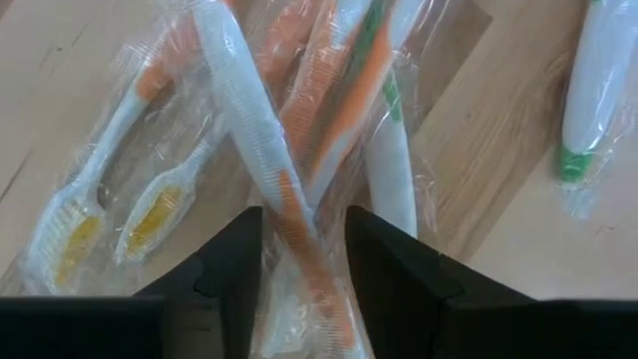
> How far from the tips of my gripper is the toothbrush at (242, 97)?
0.042 m
